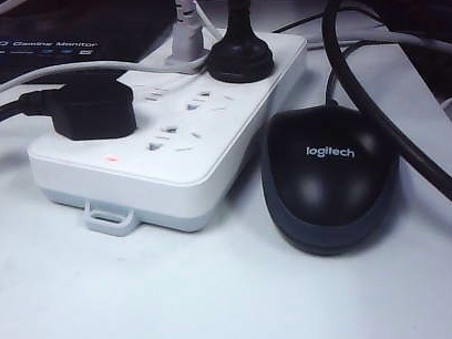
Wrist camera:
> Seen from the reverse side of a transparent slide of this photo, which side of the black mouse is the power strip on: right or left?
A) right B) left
A
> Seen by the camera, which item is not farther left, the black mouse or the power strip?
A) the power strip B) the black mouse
B
